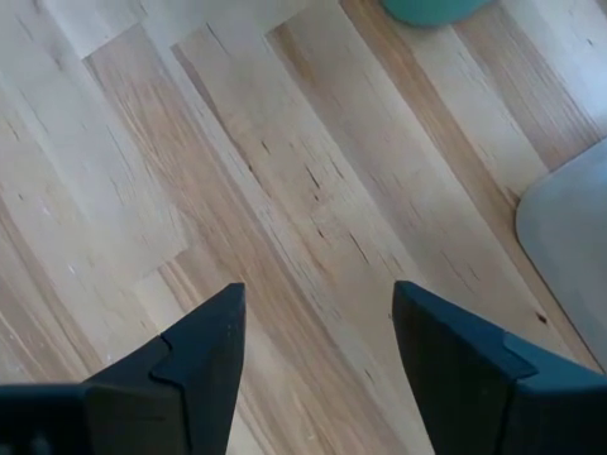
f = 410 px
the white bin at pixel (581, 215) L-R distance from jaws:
right 10.6 centimetres
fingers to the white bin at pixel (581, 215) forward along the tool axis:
5.6 centimetres
